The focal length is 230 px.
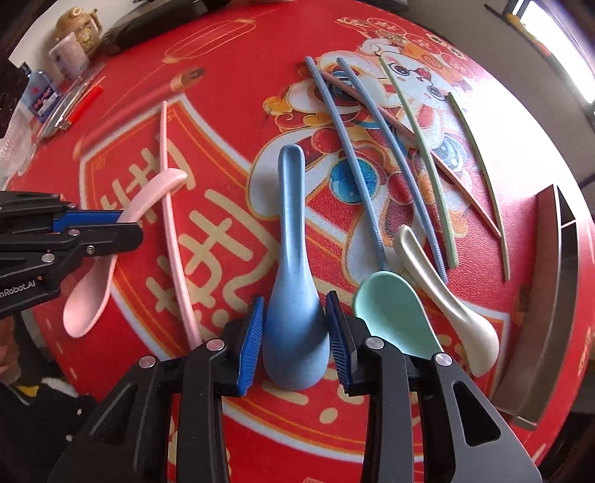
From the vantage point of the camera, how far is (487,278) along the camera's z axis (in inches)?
5.38

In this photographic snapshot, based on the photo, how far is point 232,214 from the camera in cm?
14.0

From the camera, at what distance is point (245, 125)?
158 millimetres

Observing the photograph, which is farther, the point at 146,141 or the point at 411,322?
the point at 146,141

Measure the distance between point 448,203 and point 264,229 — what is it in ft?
0.469

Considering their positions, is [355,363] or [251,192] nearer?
[355,363]

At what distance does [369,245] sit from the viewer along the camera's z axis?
13.9cm

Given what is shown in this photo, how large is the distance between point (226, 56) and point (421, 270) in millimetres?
285

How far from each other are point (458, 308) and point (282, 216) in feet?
0.429

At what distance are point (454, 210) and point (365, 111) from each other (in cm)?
11.2

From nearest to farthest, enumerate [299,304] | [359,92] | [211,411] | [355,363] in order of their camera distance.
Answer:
[211,411], [355,363], [299,304], [359,92]

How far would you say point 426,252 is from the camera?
5.48 inches

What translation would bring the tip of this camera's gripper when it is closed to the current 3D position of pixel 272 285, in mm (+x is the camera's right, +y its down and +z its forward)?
(-13, -14, 2)

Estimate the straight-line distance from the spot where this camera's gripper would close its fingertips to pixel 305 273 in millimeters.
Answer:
24

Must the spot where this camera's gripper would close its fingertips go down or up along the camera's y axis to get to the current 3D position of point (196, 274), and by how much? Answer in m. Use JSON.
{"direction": "up", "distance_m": 0.020}

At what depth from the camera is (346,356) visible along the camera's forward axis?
7.3 centimetres

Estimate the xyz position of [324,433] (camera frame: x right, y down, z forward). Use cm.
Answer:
(1.9, 11.8, 10.9)

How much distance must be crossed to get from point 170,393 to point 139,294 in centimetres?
8.7

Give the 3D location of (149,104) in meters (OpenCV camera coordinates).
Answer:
(-0.146, -0.145, 0.166)

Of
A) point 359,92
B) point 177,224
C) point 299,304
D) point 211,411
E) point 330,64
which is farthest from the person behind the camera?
point 330,64

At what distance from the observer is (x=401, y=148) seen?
0.159 meters

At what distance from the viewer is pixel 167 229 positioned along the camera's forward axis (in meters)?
0.131

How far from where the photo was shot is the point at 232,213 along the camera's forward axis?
14.0 centimetres

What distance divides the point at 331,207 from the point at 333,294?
5.6cm

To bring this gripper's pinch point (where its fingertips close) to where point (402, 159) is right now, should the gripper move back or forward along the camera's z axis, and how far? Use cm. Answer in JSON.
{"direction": "forward", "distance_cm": 2.1}

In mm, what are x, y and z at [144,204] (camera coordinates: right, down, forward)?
(-94, -27, 120)
